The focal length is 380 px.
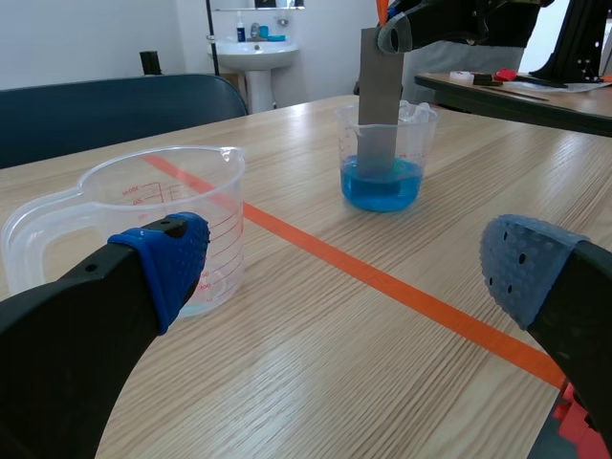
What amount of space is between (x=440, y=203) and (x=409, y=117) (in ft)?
0.299

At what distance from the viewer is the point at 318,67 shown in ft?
8.249

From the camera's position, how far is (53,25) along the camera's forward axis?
5.185 ft

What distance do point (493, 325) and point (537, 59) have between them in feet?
6.377

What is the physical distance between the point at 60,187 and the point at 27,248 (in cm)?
27.9

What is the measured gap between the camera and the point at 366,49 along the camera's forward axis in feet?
1.019

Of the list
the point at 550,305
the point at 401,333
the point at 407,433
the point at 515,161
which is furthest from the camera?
the point at 515,161

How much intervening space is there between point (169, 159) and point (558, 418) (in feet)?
0.867

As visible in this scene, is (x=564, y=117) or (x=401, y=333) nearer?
(x=401, y=333)

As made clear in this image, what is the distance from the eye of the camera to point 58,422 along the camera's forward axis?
6.4 cm

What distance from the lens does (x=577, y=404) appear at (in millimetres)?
182

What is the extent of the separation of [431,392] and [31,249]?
0.208m

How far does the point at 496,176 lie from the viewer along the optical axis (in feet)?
1.464

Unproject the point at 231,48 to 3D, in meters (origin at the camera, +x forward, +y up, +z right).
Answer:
(2.067, 1.041, -0.428)

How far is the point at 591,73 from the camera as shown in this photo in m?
1.011

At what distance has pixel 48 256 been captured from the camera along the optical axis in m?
0.295

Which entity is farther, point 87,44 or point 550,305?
point 87,44

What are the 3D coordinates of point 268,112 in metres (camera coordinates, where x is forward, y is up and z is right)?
(0.733, 0.242, -0.080)

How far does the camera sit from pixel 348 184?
359mm

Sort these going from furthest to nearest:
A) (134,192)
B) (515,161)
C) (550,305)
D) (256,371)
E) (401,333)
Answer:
(515,161) > (134,192) > (401,333) > (256,371) > (550,305)

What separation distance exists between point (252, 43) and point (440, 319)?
2.277m

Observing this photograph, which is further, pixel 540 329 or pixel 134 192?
pixel 134 192

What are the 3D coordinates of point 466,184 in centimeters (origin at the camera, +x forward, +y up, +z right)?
(42.6, 5.9, 17.8)
